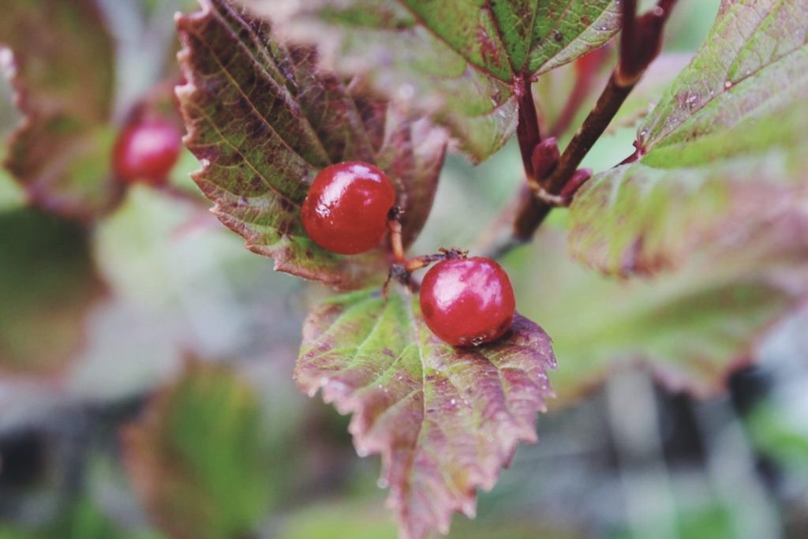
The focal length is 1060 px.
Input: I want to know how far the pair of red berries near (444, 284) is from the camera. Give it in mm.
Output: 101 millimeters.
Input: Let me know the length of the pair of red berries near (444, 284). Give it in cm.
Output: 2.3 centimeters.
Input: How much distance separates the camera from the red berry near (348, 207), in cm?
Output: 10.1 centimeters.
